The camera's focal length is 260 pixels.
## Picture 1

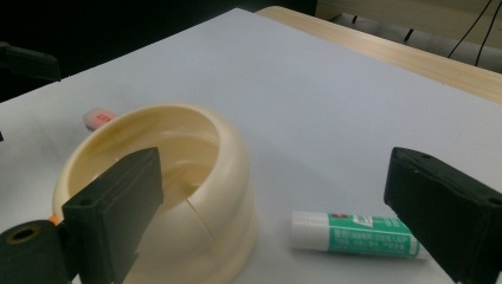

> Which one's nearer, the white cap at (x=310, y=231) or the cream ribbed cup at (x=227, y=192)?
the cream ribbed cup
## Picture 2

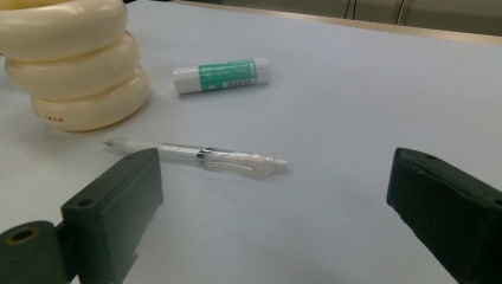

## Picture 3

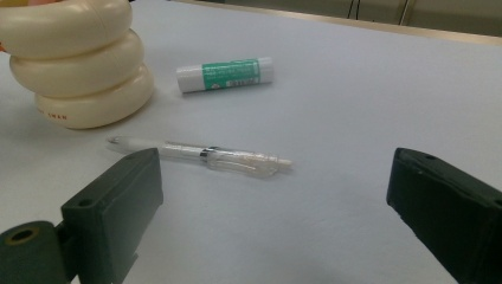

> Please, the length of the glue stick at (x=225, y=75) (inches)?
3.7 inches
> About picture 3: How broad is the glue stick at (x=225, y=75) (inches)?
1.0 inches
